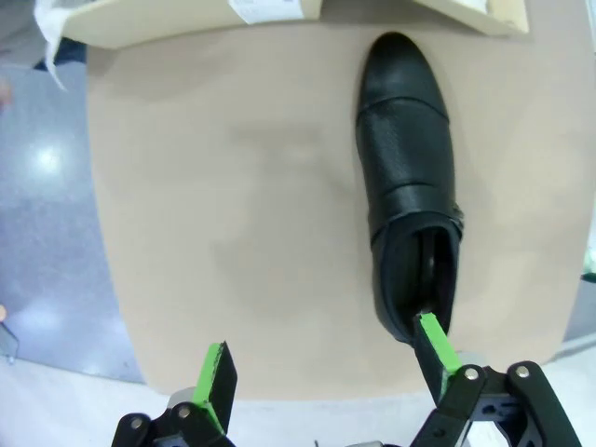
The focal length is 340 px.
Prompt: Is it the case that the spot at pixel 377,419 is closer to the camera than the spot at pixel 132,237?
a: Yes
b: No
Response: b

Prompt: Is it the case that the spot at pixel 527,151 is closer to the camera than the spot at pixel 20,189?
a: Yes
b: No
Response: a

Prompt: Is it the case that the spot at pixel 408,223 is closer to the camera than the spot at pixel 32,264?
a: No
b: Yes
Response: b

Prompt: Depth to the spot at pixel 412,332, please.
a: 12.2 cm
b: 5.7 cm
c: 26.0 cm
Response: c

